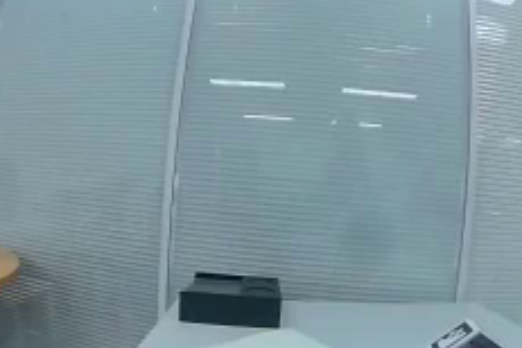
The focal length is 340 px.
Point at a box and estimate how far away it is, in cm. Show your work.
Pixel: (229, 301)
Edge pixels: (182, 296), (279, 304)
Size in the image = √((279 − 182)² + (304 − 296)²) = 97 px
Physical size ≈ 23.3 cm
Depth = focal length × physical size ÷ size in the image = 340 × 23.3 ÷ 97 = 81.7 cm
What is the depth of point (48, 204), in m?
1.192
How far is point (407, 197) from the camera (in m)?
1.129
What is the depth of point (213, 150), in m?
1.164
